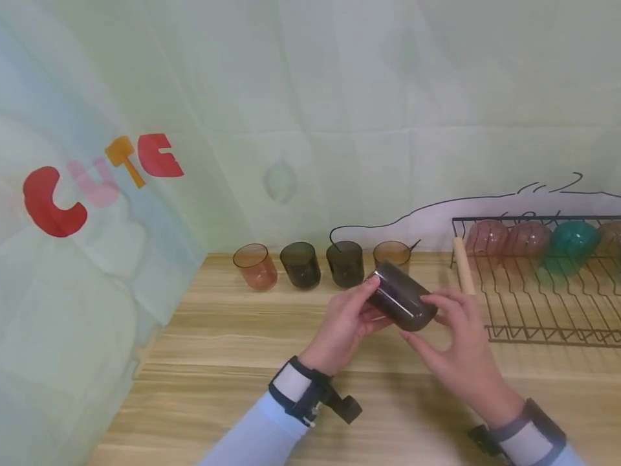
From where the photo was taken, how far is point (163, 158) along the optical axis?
2.061ft

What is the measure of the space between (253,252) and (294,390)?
0.337 meters

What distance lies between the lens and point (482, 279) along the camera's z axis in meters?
0.585

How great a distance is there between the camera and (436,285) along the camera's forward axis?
2.132 ft

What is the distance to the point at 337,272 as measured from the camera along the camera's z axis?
25.34 inches

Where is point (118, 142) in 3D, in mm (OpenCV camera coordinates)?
(-315, -166, 561)

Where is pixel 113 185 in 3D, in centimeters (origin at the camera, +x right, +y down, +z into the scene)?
(-31.6, -8.5, 55.1)

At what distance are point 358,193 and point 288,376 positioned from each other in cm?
38.0

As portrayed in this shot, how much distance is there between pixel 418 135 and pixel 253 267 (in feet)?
1.368

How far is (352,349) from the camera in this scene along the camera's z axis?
421 millimetres

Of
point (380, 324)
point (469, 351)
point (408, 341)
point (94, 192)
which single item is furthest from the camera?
point (94, 192)

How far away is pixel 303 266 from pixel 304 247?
0.159 ft

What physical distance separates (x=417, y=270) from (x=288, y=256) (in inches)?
11.45

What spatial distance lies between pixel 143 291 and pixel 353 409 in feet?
1.452

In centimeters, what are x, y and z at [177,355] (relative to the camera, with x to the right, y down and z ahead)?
(-24.8, 25.6, 62.6)

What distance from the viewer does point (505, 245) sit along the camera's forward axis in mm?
590

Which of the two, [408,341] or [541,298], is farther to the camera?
[541,298]

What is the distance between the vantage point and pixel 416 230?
66.2 cm

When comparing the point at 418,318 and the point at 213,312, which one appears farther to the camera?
the point at 213,312

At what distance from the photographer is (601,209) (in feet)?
1.793

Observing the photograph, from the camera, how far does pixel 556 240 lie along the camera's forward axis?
0.551m

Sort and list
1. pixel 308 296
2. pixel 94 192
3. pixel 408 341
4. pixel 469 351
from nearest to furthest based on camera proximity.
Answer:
pixel 469 351 → pixel 408 341 → pixel 94 192 → pixel 308 296

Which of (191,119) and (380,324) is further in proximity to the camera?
(191,119)
